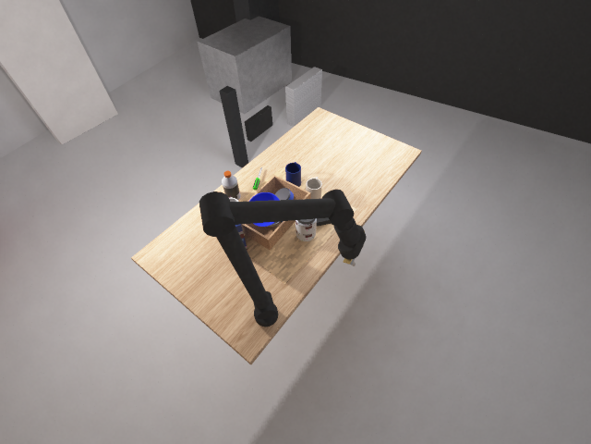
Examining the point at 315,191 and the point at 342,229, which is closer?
the point at 342,229

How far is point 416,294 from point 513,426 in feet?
2.669

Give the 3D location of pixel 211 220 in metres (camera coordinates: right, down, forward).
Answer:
(-0.164, -0.003, 0.626)

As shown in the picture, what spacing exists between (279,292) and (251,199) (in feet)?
1.315

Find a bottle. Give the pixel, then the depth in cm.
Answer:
[231,186], 140.3 cm

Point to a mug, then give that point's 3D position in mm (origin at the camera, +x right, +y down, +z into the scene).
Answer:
(294,177), at (-6, -203, 1461)

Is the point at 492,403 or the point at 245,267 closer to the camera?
the point at 245,267

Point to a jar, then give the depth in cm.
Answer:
(306, 229), 126.8 cm

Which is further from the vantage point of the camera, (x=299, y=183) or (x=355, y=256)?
(x=299, y=183)

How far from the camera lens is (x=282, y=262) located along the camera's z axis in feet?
4.207

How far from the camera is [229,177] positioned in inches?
54.56

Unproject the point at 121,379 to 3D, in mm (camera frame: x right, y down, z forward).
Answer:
(-999, 904, 1847)

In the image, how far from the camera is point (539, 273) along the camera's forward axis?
7.254ft

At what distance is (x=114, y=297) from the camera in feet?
7.075

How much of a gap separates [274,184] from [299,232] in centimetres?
32.2

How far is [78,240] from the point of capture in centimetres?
244.1

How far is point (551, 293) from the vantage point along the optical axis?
2120 mm

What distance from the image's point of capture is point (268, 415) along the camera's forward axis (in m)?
1.726

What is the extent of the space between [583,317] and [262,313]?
2170mm

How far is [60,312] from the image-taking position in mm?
2100
